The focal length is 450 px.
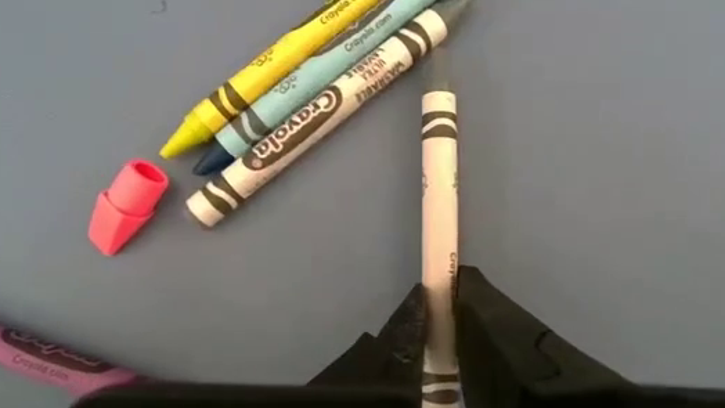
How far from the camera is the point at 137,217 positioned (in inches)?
4.25

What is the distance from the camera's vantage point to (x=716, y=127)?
10.6 cm

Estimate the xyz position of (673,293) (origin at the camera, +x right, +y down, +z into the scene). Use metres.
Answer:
(0.074, 0.022, 0.103)

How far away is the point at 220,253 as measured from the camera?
110 mm

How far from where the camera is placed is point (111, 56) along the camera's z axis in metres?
0.117

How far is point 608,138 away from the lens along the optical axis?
10.7cm

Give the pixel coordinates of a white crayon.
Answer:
[339,101]

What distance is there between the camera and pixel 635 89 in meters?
0.108

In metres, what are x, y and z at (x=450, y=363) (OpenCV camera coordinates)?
(0.018, 0.033, 0.092)

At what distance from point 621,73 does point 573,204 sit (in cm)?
3.5

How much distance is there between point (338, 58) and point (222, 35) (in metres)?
0.032

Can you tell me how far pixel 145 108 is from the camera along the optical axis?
0.115 m

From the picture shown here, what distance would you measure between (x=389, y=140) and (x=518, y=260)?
4.3cm

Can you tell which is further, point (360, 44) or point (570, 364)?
point (360, 44)

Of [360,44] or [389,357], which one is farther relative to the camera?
[360,44]

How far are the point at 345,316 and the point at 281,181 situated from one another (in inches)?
1.42

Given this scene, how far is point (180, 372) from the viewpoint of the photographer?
10.6 centimetres
